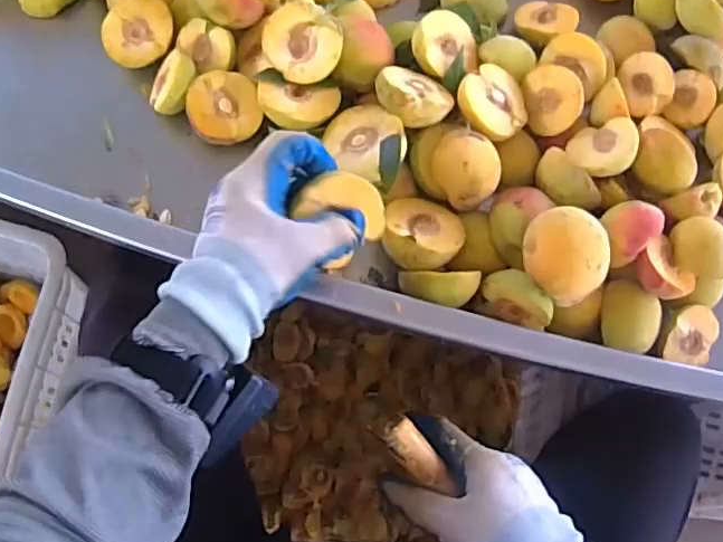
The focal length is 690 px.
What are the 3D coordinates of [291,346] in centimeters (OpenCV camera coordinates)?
(-7.5, 8.4, 75.2)

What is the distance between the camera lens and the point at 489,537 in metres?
0.397

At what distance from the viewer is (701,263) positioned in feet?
1.539

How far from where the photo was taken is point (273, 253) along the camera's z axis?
0.384 metres

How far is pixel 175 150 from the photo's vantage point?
21.06 inches

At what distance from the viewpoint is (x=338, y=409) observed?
0.741 metres

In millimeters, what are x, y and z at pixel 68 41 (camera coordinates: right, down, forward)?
(-267, -203, 561)

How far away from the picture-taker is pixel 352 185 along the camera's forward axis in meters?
0.430

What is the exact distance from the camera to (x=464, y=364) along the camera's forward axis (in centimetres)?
78.5

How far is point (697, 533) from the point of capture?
0.919m

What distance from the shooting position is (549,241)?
0.450m
